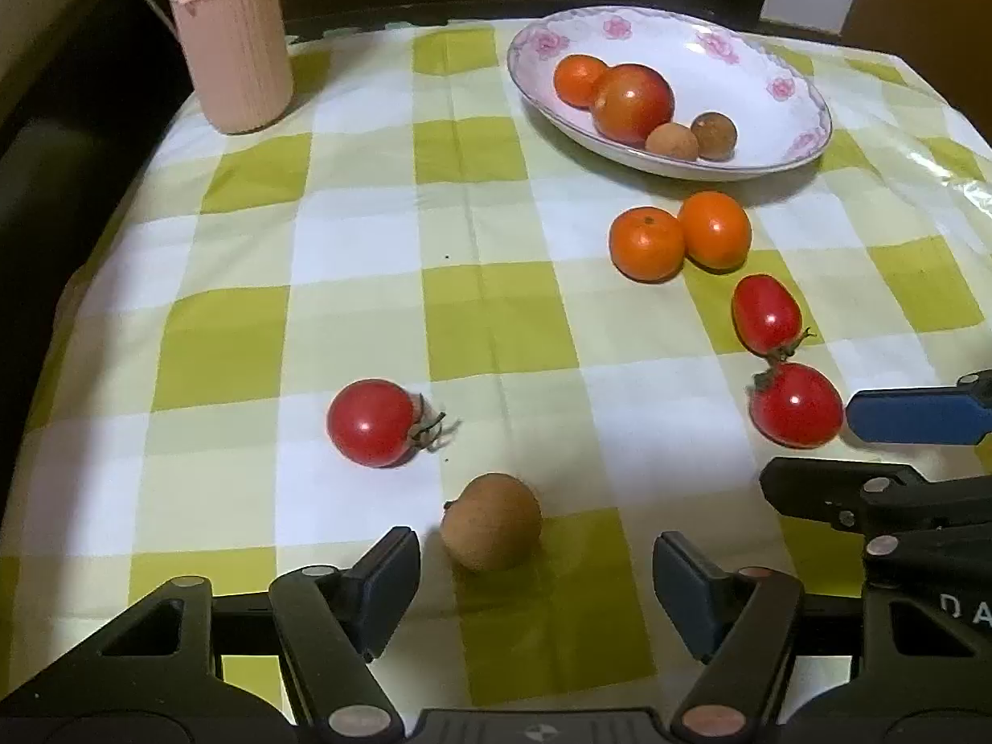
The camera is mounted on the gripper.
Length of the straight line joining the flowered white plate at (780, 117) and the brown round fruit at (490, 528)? 298 millimeters
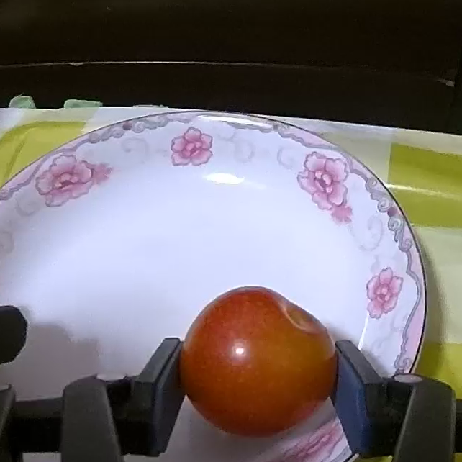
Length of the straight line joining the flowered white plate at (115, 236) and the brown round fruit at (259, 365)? 128 millimeters
